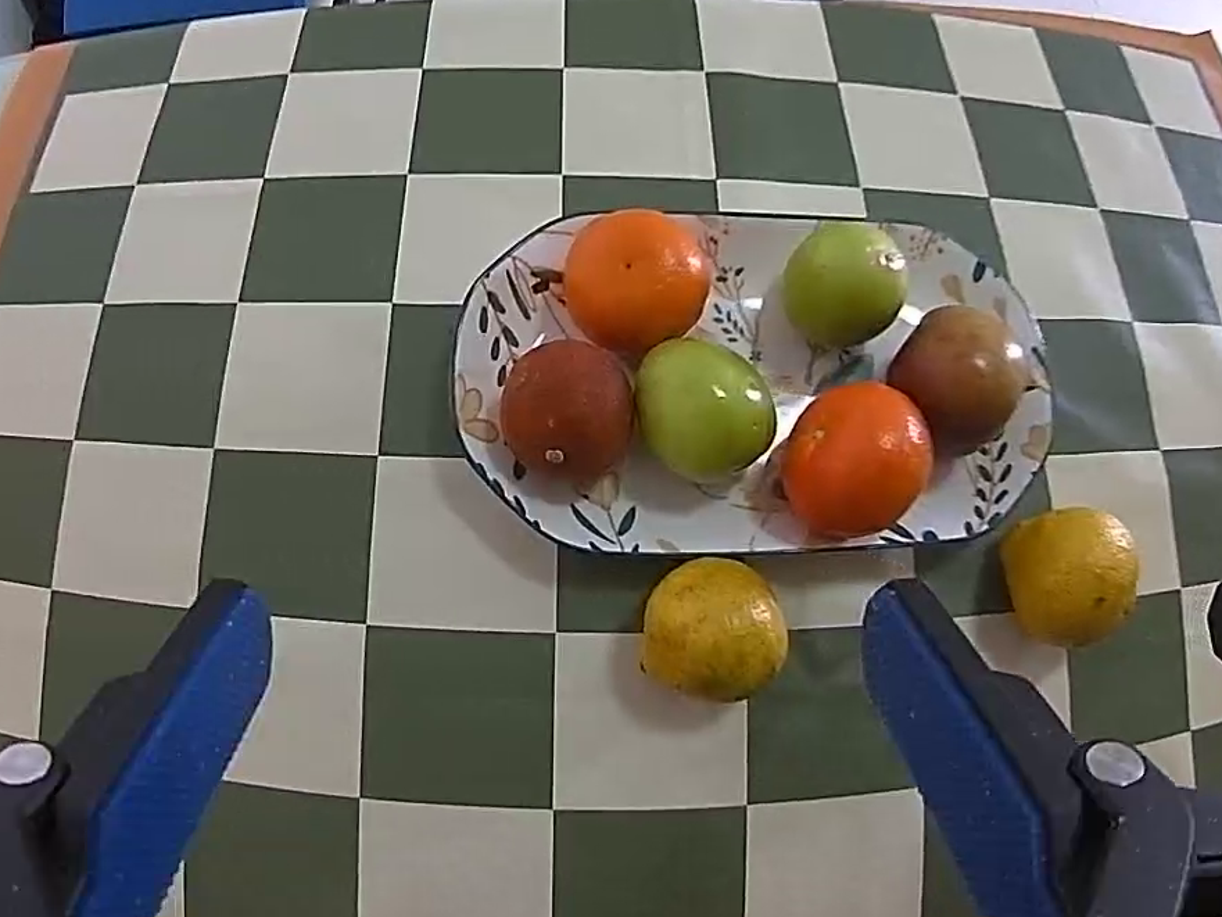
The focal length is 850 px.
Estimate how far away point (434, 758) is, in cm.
31.4
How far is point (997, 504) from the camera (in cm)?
33.0
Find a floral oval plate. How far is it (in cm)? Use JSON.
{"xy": [641, 508], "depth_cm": 34.6}
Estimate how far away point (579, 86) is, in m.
0.449
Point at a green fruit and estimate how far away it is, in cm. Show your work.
Location: (703, 401)
Endpoints: (691, 337), (718, 476)
Apparent size = √((718 - 691)² + (476 - 337)²) = 142 px
Real size ≈ 5.5 cm
Depth = focal length · real size / apparent size = 850 · 5.5 / 142 = 32.9 cm
